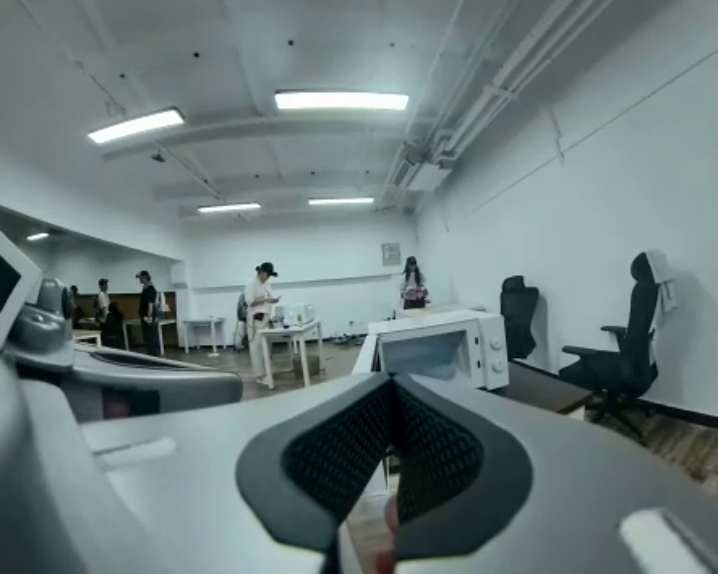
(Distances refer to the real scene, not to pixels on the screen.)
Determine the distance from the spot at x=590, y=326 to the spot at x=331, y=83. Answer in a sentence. The spot at x=331, y=83 lies at a distance from the spot at x=590, y=326 of about 370 cm.
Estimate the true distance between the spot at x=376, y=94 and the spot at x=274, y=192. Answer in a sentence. The direct distance between the spot at x=376, y=94 and the spot at x=274, y=192 works out to 323 cm.
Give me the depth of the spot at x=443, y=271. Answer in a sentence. The spot at x=443, y=271 sits 447 cm from the camera.
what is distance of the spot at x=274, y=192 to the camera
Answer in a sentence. Along the camera's viewing axis, the spot at x=274, y=192 is 444 cm out.
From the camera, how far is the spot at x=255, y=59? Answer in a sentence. The spot at x=255, y=59 appears at a camera distance of 194 cm.
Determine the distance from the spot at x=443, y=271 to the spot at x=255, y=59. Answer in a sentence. Taking depth into account, the spot at x=443, y=271 and the spot at x=255, y=59 are 434 cm apart.
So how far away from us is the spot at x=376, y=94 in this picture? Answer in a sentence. The spot at x=376, y=94 is at a depth of 173 cm.
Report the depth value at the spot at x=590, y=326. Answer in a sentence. The spot at x=590, y=326 is at a depth of 150 cm.
